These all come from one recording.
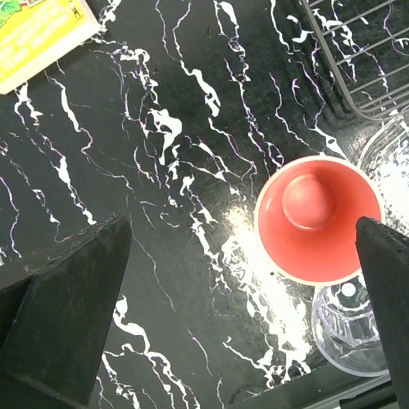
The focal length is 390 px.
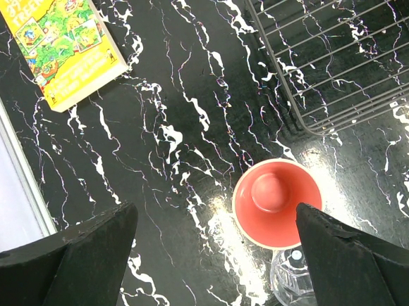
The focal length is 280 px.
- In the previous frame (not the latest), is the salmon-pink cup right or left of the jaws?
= right
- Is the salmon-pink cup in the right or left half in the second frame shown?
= right
